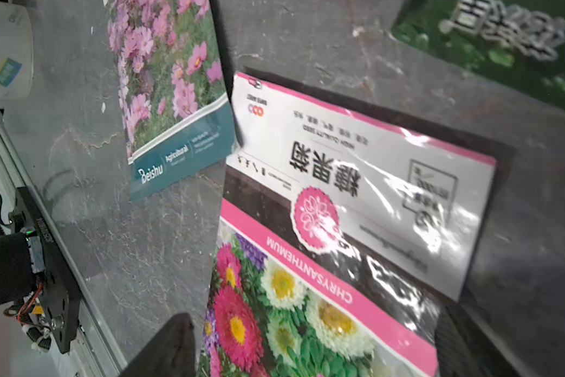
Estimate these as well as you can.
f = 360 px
Tell the distance of the fingers tips to the chrysanthemum packet near [325, 270]. Give it in inches. 1.8 inches
